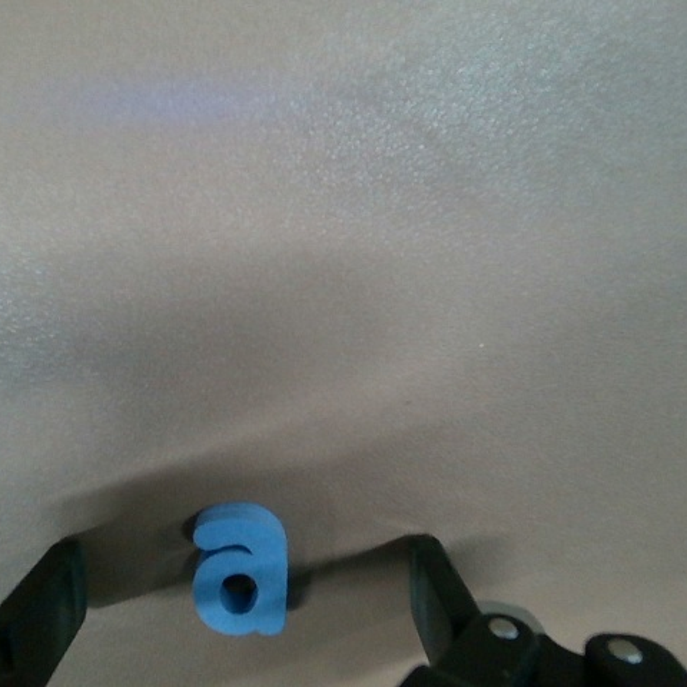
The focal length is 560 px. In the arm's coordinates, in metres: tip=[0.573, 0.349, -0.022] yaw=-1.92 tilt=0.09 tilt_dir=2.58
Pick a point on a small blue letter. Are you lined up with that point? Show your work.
Small blue letter: at (242, 571)
Where the gripper would land: (248, 547)
Offset right in the image ≈ 0.001 m
Offset up in the image ≈ 0.009 m (measured in the arm's xy plane; from this camera angle, the point appears below the landing spot)
Image right, in the arm's axes = (cos(yaw), sin(yaw)) = (cos(-1.92), sin(-1.92)) = (-0.342, -0.940)
Image up, in the arm's axes = (-sin(yaw), cos(yaw)) = (0.940, -0.342)
Move = offset right × image right + offset up × image up = 0.001 × (-0.342, -0.940) + 0.009 × (0.940, -0.342) = (0.008, -0.004) m
Target = tip + move = (0.573, 0.349) + (0.008, -0.004) = (0.581, 0.345) m
Distance to move = √(0.008² + (-0.004)²) = 0.009 m
Lined up (within 0.02 m)? 0.009 < 0.02, so yes
